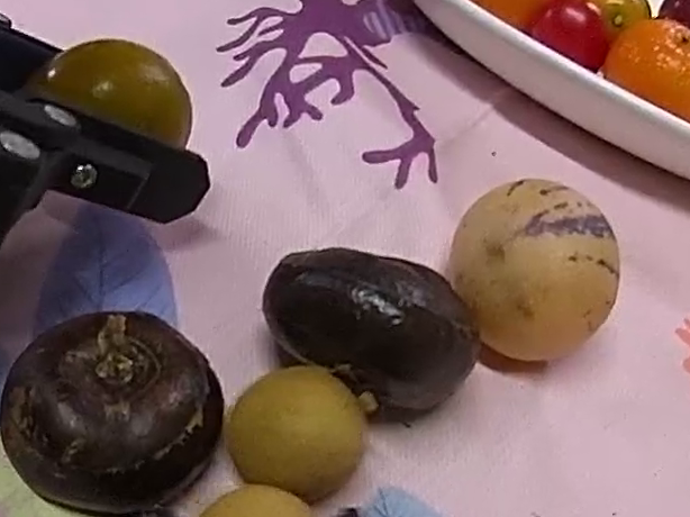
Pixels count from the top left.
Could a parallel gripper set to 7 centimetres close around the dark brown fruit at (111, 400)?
yep
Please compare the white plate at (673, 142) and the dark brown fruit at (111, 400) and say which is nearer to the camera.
the dark brown fruit
